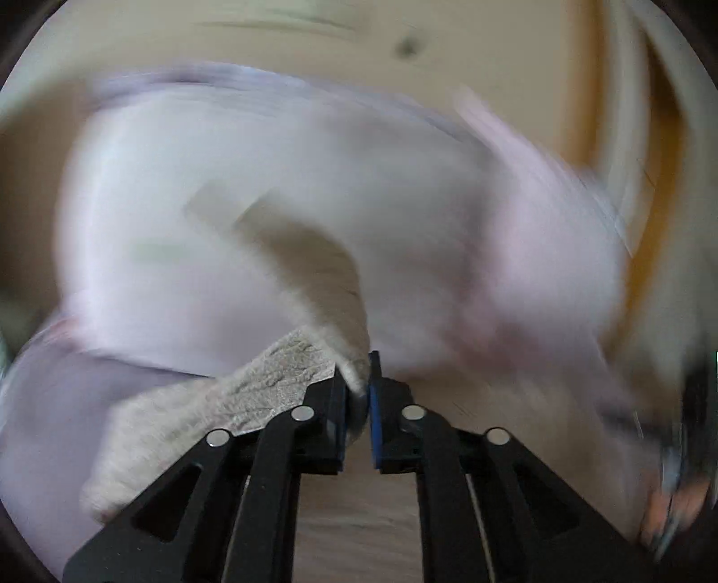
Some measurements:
The actual distance between the spot at (465,462) and the spot at (175,294) is close to 23.0 centimeters.
The actual distance between the spot at (187,484) and the spot at (224,279) is close to 17.2 centimeters.
The actual distance between the spot at (358,386) and the spot at (139,199) is close to 22.0 centimeters.
The camera depth at the spot at (358,386) is 10.2 centimeters.
